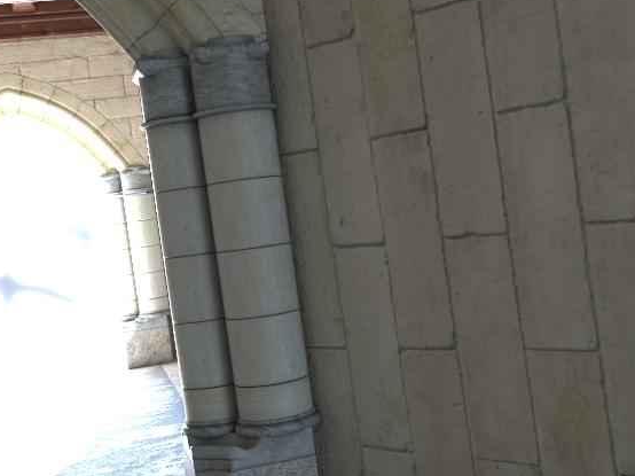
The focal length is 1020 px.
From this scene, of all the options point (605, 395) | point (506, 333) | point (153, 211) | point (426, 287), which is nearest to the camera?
point (605, 395)

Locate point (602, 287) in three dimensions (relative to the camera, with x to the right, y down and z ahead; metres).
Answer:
(0.76, 0.13, 2.66)

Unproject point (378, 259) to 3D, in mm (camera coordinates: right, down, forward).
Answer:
(199, 71, 3278)

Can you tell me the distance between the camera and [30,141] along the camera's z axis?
1069cm

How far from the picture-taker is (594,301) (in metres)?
2.69

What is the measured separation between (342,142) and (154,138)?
684 mm

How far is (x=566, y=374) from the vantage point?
2.78 metres

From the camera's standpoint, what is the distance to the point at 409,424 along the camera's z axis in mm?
3259

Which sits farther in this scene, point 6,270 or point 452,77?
point 6,270

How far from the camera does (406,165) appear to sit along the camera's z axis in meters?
3.14

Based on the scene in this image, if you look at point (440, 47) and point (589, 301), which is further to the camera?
point (440, 47)

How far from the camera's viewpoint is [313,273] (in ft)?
11.6

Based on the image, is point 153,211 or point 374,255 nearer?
point 374,255

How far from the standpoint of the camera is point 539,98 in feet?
9.00

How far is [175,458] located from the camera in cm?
522

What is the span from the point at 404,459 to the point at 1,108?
6.70 m

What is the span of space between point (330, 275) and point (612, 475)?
46.6 inches

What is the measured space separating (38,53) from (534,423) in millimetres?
7065

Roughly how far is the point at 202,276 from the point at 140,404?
148 inches

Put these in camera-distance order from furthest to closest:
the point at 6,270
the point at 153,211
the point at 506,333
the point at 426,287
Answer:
the point at 6,270 → the point at 153,211 → the point at 426,287 → the point at 506,333

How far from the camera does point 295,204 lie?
3554 millimetres

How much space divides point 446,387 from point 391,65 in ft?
3.31

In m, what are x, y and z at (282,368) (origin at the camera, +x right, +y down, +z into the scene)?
(-0.12, 0.44, 3.43)
